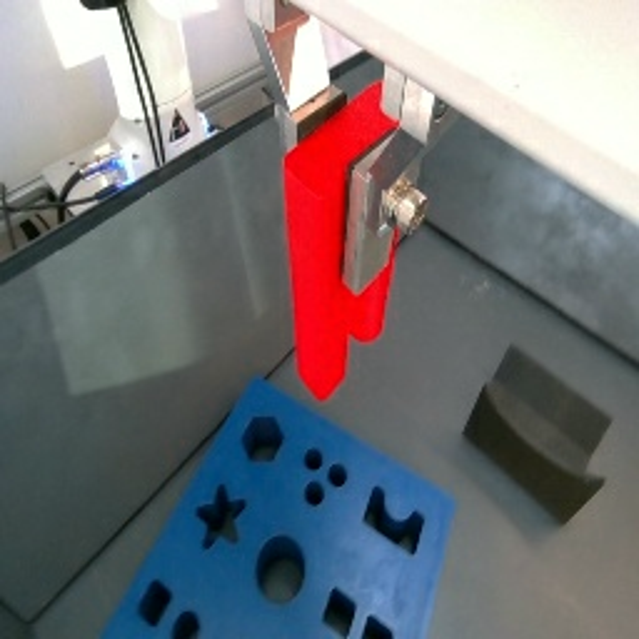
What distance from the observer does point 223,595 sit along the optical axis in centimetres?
32.4

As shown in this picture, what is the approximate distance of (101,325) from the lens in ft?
1.276

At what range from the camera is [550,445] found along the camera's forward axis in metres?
0.443

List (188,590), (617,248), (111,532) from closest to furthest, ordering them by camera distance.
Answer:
(188,590), (111,532), (617,248)

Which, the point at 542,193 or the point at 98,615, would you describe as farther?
the point at 542,193

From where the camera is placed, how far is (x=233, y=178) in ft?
1.552

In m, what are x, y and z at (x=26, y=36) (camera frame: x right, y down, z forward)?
(-0.485, -0.364, 0.658)

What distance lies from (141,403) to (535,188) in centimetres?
57.5

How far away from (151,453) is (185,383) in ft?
0.213

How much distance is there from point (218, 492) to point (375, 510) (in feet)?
0.517

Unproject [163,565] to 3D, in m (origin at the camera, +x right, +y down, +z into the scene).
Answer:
(-0.128, 0.158, 0.335)

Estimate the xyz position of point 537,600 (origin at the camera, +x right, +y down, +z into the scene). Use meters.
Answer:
(0.215, 0.199, 0.369)

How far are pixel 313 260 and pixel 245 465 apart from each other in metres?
0.285

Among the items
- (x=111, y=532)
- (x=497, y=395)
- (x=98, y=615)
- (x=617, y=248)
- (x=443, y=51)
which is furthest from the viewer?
(x=617, y=248)

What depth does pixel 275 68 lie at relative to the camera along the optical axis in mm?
119

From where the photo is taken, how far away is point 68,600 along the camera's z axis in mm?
365

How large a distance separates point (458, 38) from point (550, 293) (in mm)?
577

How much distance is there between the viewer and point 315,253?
0.429 feet

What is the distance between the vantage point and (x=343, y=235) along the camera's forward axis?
0.130m

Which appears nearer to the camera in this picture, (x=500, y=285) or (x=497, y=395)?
(x=497, y=395)

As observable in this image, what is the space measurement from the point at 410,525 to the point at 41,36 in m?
0.823

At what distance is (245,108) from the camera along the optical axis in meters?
0.950

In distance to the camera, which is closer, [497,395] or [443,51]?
[443,51]
